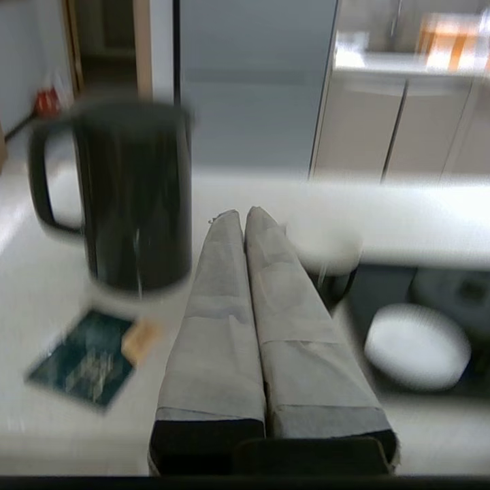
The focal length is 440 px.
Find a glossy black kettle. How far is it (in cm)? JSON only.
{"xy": [130, 133], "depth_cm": 46.7}
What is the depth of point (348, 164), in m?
2.116
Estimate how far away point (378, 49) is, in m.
2.187
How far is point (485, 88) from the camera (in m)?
1.893
